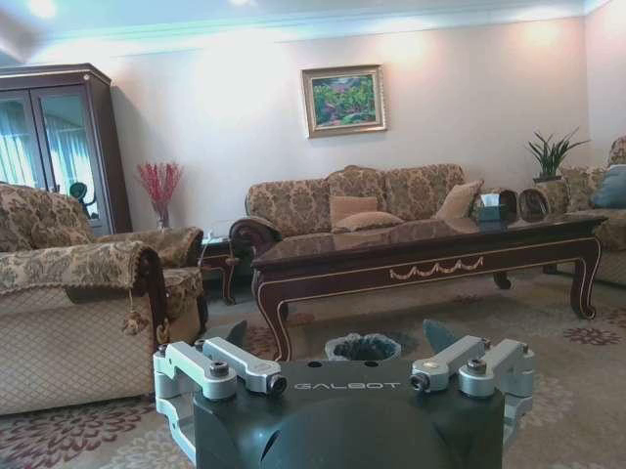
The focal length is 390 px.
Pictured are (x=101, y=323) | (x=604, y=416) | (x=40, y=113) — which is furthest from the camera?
(x=40, y=113)

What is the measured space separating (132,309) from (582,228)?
2.040 metres

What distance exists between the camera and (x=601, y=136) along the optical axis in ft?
12.984

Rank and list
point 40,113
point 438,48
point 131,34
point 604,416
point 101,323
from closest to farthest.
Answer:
point 604,416 → point 101,323 → point 40,113 → point 131,34 → point 438,48

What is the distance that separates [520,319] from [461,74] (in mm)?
2863

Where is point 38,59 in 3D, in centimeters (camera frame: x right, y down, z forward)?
(-254.1, -166.7, 351.4)

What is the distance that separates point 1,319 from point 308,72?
10.574 feet

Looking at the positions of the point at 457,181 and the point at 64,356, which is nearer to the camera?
the point at 64,356

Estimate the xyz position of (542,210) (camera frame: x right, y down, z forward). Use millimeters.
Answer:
(1685, -218, 2836)

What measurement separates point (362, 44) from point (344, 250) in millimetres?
2895

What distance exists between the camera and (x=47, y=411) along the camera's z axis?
1590 millimetres

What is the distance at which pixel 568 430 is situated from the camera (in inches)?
43.78

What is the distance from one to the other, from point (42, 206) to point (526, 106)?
14.192 ft

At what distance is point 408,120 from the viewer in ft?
12.799

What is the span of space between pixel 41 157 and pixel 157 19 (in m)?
1.588

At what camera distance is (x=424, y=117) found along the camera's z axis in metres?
3.914

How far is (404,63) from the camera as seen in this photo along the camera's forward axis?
12.646 ft

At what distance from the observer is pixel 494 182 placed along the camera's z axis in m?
4.026

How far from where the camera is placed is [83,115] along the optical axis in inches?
127.42

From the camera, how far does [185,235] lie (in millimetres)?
2337

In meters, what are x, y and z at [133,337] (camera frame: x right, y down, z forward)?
(-0.719, 0.388, 1.521)

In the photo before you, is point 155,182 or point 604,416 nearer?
point 604,416

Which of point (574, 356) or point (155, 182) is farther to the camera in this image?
point (155, 182)
